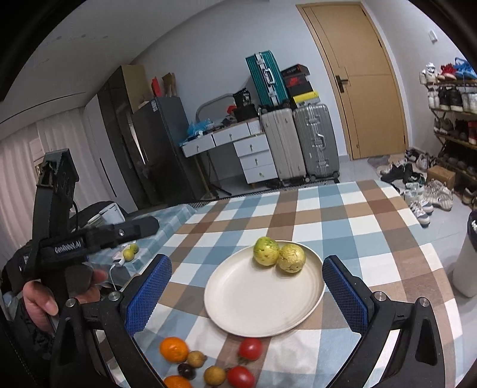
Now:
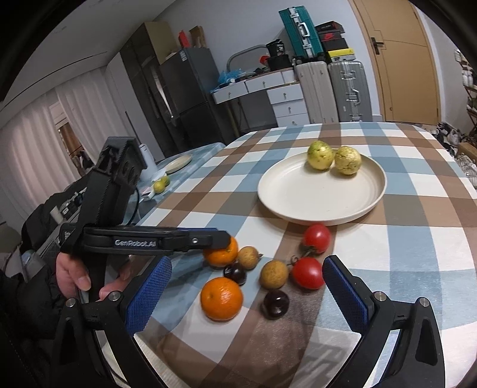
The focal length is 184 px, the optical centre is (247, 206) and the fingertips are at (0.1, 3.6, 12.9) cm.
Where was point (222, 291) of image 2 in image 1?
[175, 387]
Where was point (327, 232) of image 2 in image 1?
[259, 344]
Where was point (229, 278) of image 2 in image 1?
[181, 375]
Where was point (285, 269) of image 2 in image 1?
[221, 374]
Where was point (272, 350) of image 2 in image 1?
out of view
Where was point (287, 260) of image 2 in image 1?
[227, 362]
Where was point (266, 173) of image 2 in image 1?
[214, 273]
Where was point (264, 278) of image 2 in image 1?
[206, 379]
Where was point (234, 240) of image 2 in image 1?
[184, 343]
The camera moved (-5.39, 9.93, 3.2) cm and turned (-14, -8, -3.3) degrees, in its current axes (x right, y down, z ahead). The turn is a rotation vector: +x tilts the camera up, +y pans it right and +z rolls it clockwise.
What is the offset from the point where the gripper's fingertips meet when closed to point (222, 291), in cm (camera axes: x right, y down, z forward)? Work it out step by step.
In image 1: (175, 387)
Lens distortion: too large to triangulate
Depth ≈ 15.3 cm
Right of the camera ≈ -2.2 cm
Down from the camera ≈ 7.7 cm
Offset = (right, down, depth) - fingertips = (-2.2, 7.7, 15.3) - (0.1, 3.6, 12.9) = (-2.3, 4.1, 2.4) cm
Between the fingers? no
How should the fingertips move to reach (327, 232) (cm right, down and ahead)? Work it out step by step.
In image 1: (259, 344)
Lens distortion: too large to triangulate
Depth ≈ 18.3 cm
Right of the camera ≈ 8.6 cm
Down from the camera ≈ 2.7 cm
Offset = (right, down, depth) - fingertips = (8.6, 2.7, 18.3) - (0.1, 3.6, 12.9) = (8.5, -0.9, 5.4) cm
Between the fingers? no
